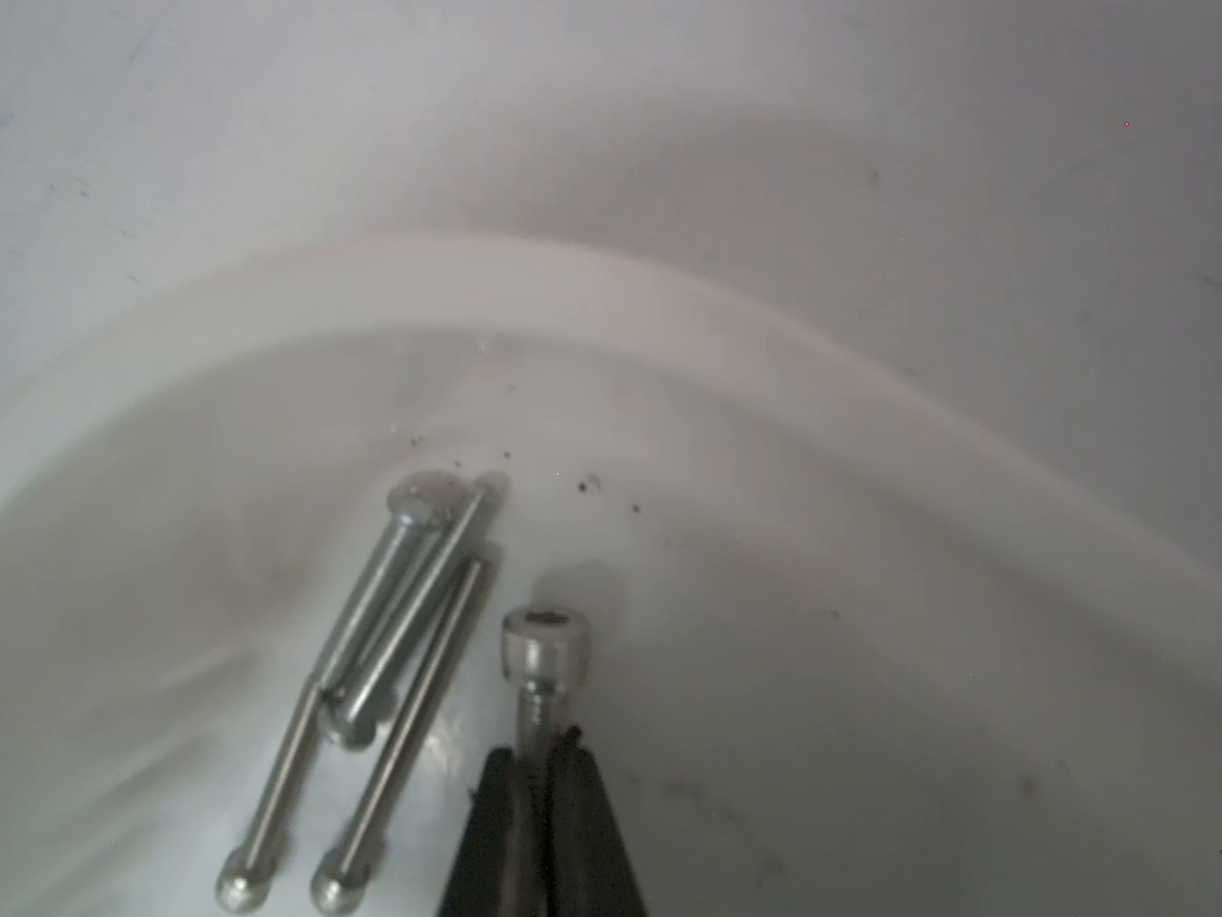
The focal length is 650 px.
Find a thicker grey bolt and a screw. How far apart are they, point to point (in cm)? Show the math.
Thicker grey bolt: pixel (350, 716), depth ≈ 10.2 cm
Screw: pixel (338, 888), depth ≈ 10.3 cm
Difference in the image plane ≈ 2.6 cm
Depth difference = 10.3 − 10.2 = 0.1 cm
Total distance = √(difference in the image plane² + depth difference²) = √(2.6² + 0.1²) = 2.6 cm
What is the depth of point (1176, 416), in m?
0.092
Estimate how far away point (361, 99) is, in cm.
10.9
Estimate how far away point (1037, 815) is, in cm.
9.3
